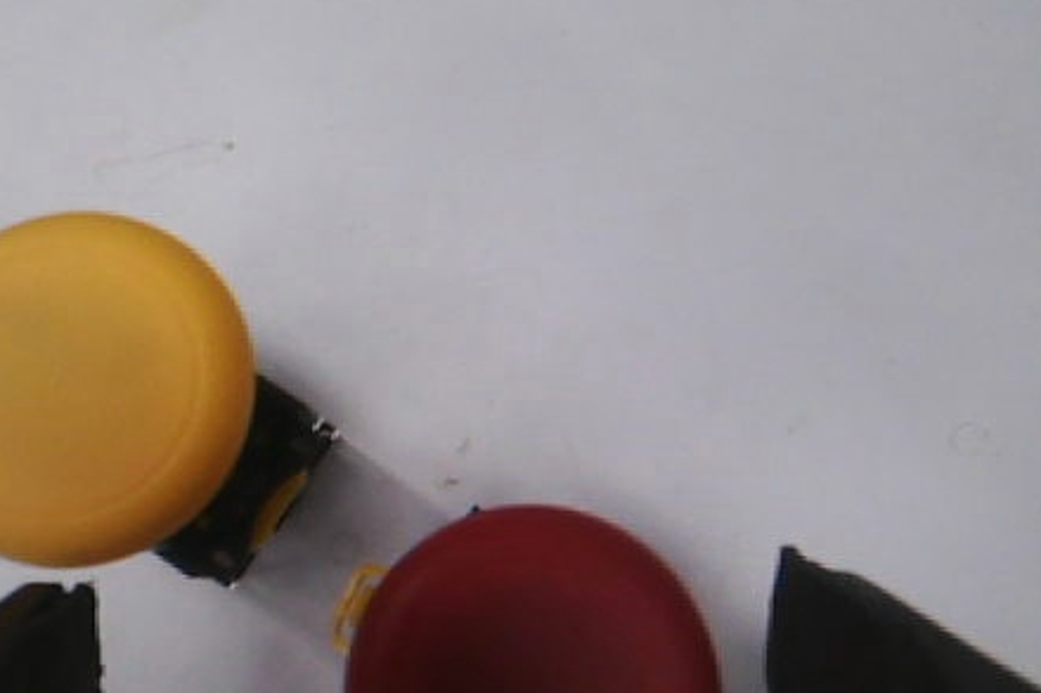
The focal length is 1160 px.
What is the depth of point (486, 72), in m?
0.209
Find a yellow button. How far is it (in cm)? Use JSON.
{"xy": [79, 360], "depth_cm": 12.4}
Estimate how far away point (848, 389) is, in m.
0.198
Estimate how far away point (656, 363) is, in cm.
19.9
